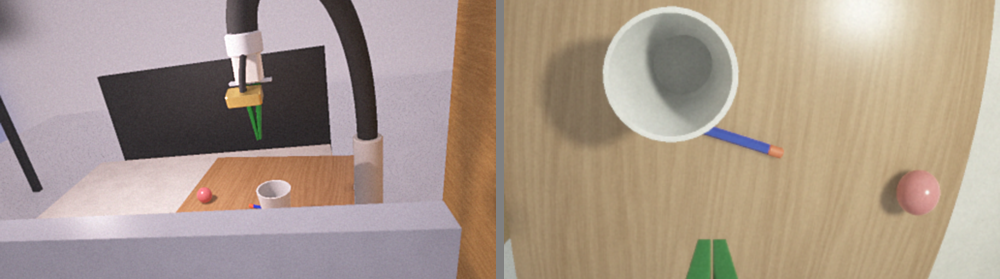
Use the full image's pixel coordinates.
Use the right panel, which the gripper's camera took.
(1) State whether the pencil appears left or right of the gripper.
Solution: right
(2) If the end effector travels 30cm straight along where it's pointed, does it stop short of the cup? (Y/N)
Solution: N
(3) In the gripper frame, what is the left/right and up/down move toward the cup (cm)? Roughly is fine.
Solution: left by 3cm and up by 4cm
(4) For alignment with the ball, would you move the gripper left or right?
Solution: right
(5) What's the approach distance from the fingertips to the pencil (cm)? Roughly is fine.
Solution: 18cm
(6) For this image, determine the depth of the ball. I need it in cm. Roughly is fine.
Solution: 28cm
